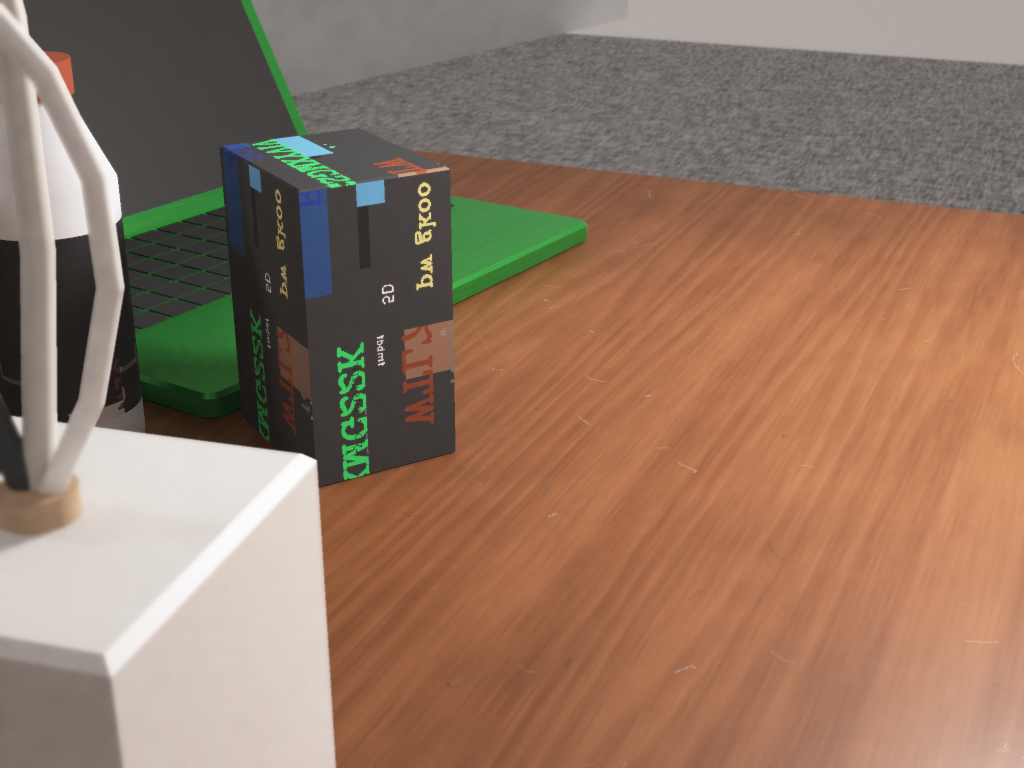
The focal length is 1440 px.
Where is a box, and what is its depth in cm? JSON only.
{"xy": [342, 299], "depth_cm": 51.7}
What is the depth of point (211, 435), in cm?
58.3
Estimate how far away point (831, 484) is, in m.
0.541
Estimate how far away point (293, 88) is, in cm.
415.6
